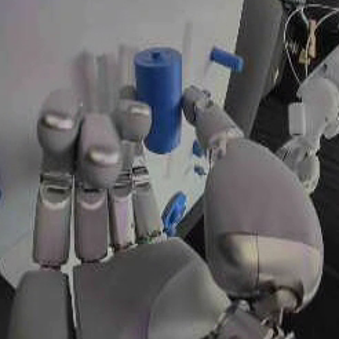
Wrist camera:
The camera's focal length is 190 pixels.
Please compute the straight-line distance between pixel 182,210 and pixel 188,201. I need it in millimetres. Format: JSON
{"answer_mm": 71}
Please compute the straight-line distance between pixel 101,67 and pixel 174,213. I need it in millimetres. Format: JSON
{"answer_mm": 252}
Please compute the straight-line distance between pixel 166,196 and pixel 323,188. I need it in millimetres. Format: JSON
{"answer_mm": 1706}
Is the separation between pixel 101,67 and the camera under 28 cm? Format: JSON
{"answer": true}
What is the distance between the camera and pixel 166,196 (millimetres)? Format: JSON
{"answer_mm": 303}
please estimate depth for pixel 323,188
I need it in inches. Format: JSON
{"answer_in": 51.9}
